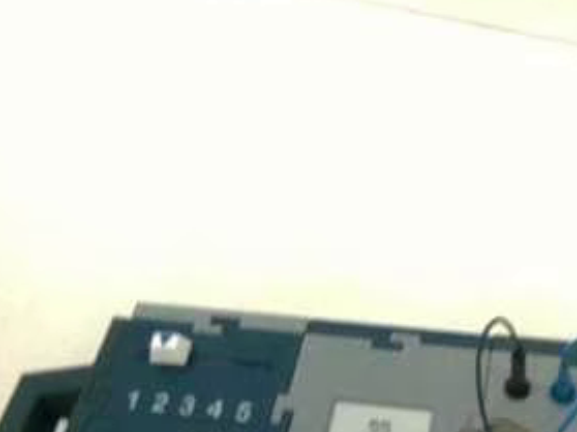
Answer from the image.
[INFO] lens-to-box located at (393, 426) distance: 17 inches
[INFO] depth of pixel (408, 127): 27 inches
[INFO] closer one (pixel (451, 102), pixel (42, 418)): Pixel (42, 418)
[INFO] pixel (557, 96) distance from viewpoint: 26 inches
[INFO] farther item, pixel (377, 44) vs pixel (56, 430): Pixel (377, 44)
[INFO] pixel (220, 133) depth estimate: 28 inches
